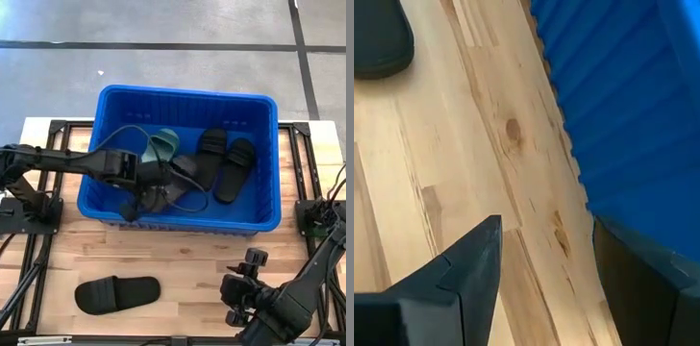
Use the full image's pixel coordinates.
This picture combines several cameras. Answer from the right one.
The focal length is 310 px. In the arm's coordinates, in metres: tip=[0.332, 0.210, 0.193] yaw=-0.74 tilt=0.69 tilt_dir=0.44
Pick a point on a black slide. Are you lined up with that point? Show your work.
Black slide: pixel (362, 35)
Spot straight below the gripper: (464, 249)
Offset right in the picture ≈ -0.109 m
Offset up in the picture ≈ 0.193 m
Picture right, in the arm's axes = (cos(yaw), sin(yaw)) = (cos(-0.74), sin(-0.74)) = (0.738, -0.674)
Picture up, in the arm's axes = (-sin(yaw), cos(yaw)) = (0.674, 0.738)
Move = offset right · picture right + offset up · picture up = -0.109 · (0.738, -0.674) + 0.193 · (0.674, 0.738) = (0.050, 0.216) m
Target = tip + move = (0.332, 0.210) + (0.050, 0.216) = (0.382, 0.426) m
Distance to move = √(0.050² + 0.216²) = 0.222 m
Lined up (within 0.02 m)? 0.222 ≥ 0.02, so no
